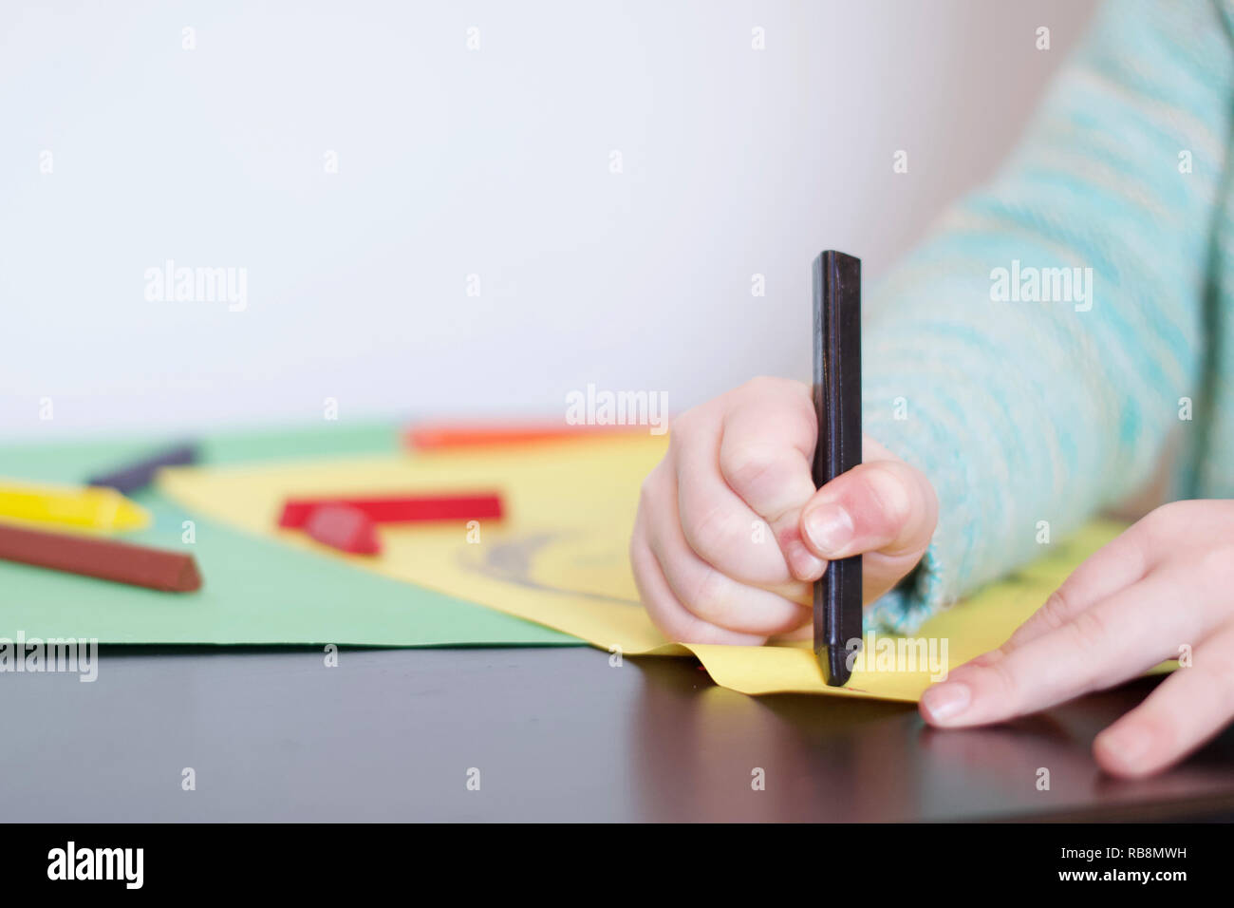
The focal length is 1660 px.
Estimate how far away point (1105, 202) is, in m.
0.370
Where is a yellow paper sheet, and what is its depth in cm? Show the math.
Location: (588, 555)
Edge pixels: (167, 473), (1003, 636)
Apparent size = sqrt((1003 - 167)^2 + (636 - 473)^2) = 852 px
Physical size: about 19.5 cm
Depth = focal length * physical size / apparent size = 1660 * 19.5 / 852 = 38.0 cm
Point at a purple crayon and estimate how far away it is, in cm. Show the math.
Location: (146, 468)
Edge pixels: (89, 484), (196, 450)
Apparent size = sqrt((196 - 89)^2 + (484 - 450)^2) = 112 px
Physical size: about 3.1 cm
Depth = focal length * physical size / apparent size = 1660 * 3.1 / 112 = 45.9 cm
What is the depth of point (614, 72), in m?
0.583
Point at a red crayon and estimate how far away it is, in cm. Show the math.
Location: (502, 432)
Edge pixels: (403, 438), (645, 427)
Apparent size = sqrt((645 - 403)^2 + (438 - 427)^2) = 242 px
Physical size: about 8.0 cm
Depth = focal length * physical size / apparent size = 1660 * 8.0 / 242 = 54.9 cm
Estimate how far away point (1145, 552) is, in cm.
28.4
